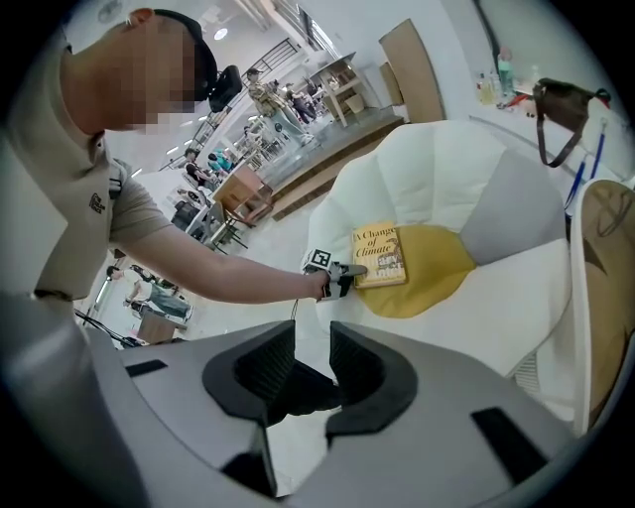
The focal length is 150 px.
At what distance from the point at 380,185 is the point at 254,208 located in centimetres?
215.1

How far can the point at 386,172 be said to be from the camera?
0.523 m

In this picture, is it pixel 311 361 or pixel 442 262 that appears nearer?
pixel 442 262

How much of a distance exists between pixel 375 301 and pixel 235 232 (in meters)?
2.681

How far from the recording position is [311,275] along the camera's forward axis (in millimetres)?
437

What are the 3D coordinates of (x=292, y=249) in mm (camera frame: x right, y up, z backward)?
(-223, 12, -1314)

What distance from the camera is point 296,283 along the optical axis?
39.5 centimetres

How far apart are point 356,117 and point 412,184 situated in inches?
78.28

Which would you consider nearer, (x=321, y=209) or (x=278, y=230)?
(x=321, y=209)

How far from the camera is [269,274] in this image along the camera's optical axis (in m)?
0.357

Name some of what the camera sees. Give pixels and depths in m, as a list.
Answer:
- book [379,255]: 0.486 m

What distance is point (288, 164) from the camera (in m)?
2.189

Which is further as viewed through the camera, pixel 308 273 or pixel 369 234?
pixel 369 234

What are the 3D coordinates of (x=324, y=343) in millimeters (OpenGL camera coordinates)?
(38, -465, -680)

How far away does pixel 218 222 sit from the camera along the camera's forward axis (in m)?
2.047

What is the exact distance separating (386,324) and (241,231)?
2696 mm

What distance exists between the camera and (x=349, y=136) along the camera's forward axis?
149.3 centimetres

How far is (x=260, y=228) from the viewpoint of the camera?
203.2cm
